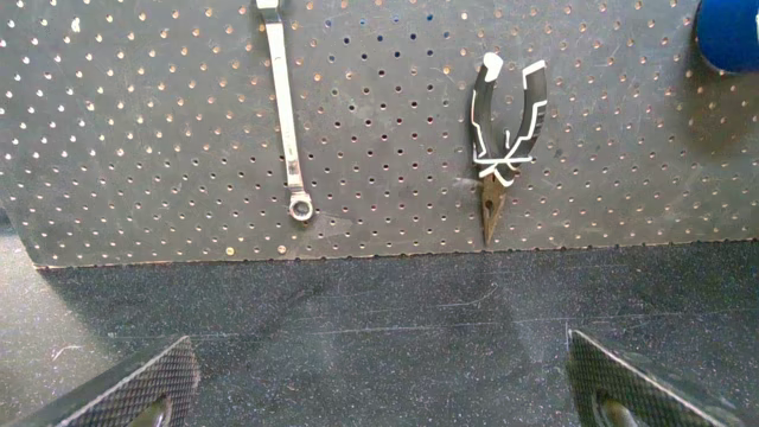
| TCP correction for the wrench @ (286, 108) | Left 8.4cm, up 1.3cm. |
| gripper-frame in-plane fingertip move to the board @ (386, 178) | Left 0.3cm, down 5.1cm. |
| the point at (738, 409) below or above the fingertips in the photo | Below. |
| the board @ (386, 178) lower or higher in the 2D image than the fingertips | Higher. |
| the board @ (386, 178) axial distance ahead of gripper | 25.1cm. |
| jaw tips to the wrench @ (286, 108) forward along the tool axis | 23.8cm. |
